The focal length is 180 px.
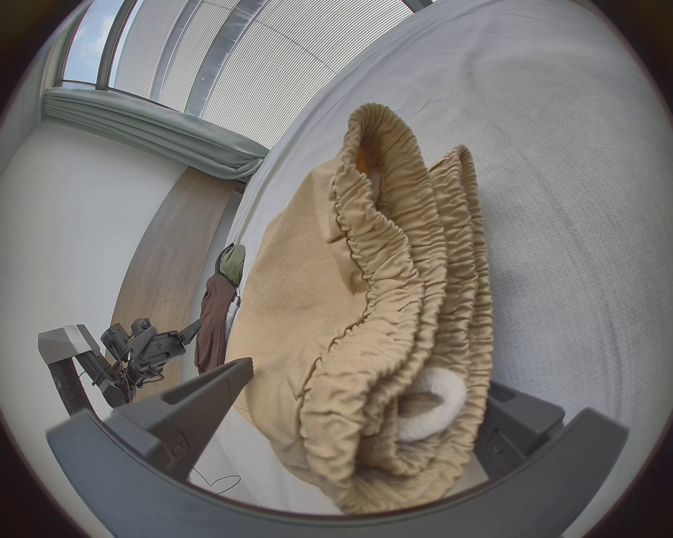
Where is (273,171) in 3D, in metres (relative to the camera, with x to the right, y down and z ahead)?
(-0.198, -0.311, 0.513)

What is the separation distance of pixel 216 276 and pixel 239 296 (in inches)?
7.78

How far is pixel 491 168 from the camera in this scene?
0.237 ft

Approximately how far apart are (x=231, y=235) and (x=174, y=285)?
403 mm

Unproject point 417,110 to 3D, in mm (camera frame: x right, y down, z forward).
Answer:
(76, -147, 125)

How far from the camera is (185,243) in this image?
83.6cm

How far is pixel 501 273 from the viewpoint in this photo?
0.204 ft

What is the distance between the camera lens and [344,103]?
284 millimetres

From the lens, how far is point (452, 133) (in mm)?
95

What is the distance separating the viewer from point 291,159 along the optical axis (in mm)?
407

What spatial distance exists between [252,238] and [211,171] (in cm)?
101.8

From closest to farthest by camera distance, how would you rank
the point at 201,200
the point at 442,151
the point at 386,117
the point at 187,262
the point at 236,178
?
the point at 386,117, the point at 442,151, the point at 187,262, the point at 201,200, the point at 236,178

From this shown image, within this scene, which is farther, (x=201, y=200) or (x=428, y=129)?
(x=201, y=200)

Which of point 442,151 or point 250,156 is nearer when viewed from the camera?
point 442,151

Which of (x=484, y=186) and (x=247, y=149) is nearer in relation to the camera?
(x=484, y=186)

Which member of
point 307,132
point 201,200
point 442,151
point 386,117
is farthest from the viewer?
point 201,200

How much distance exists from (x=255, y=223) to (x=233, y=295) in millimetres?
208

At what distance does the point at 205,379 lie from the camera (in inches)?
2.33

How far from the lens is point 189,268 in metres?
0.81

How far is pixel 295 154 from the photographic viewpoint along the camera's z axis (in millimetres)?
397

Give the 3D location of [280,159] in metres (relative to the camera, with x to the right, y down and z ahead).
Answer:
(-0.172, -0.342, 0.498)

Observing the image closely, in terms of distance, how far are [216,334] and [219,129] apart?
1246 mm

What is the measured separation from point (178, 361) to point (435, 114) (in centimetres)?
112.0
